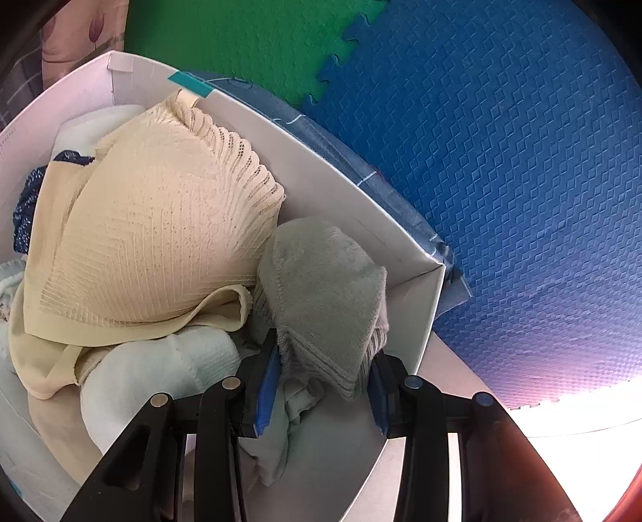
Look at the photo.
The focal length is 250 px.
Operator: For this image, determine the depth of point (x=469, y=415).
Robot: approximately 63 mm
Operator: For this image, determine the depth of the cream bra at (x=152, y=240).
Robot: approximately 88 mm
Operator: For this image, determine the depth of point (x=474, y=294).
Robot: approximately 394 mm
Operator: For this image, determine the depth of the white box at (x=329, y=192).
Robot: approximately 127 mm
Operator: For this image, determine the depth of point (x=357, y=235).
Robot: approximately 140 mm
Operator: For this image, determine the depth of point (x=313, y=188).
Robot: approximately 129 mm
